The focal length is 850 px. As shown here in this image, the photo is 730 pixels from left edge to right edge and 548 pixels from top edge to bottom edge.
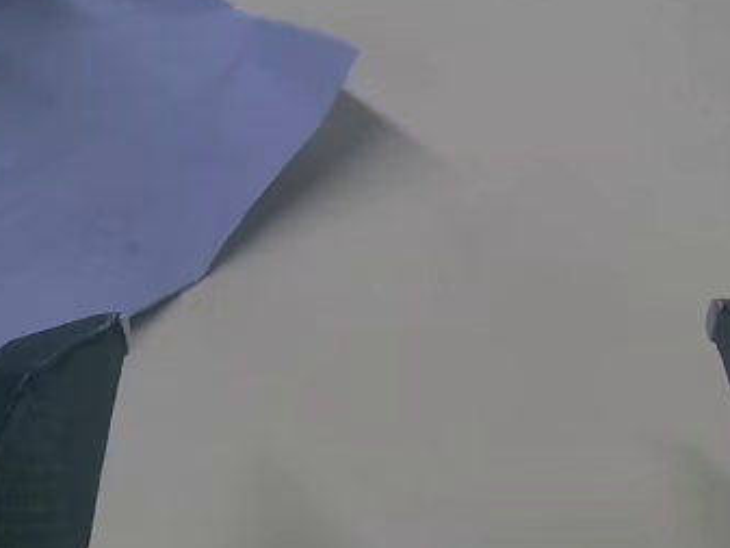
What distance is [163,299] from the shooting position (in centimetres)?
17.9

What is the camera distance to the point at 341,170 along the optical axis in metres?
0.196

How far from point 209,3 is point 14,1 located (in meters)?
0.057

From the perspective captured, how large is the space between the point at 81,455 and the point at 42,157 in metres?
0.142

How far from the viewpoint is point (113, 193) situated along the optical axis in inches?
7.89

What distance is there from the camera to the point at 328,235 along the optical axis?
18.5 cm

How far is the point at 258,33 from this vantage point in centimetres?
22.3

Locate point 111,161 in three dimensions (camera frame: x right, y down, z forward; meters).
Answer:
(-0.062, -0.028, 0.206)

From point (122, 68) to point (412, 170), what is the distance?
0.087 metres

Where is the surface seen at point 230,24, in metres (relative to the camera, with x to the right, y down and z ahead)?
(-0.037, -0.068, 0.228)

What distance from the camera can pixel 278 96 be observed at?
20.6 centimetres

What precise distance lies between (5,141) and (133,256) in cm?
5.6

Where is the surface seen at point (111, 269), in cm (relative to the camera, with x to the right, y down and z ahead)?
(-5.6, -0.1, 18.7)

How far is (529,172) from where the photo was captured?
0.190 m

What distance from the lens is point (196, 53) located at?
22.4cm

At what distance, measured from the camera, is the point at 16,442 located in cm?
6.8

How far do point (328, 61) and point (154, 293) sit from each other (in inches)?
2.78
